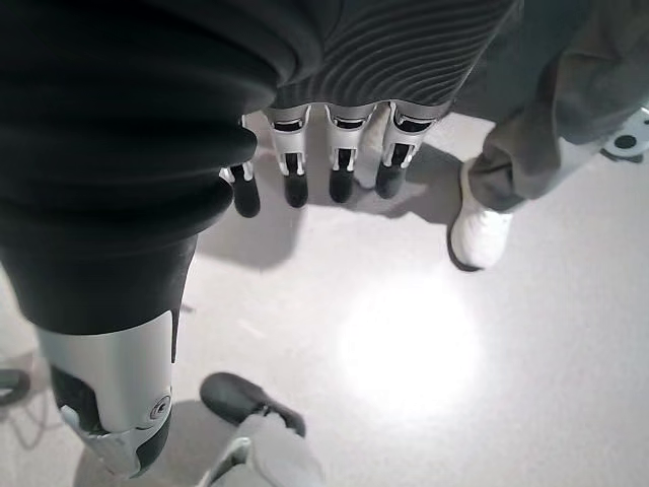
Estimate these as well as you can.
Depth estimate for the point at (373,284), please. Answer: I'd estimate 0.63 metres.
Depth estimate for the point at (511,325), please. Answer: I'd estimate 0.61 metres.
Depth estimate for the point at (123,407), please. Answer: I'd estimate 0.06 metres.
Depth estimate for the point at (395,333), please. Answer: I'd estimate 0.60 metres.
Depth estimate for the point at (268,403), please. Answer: I'd estimate 0.55 metres.
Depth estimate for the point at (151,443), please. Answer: I'd estimate 0.08 metres.
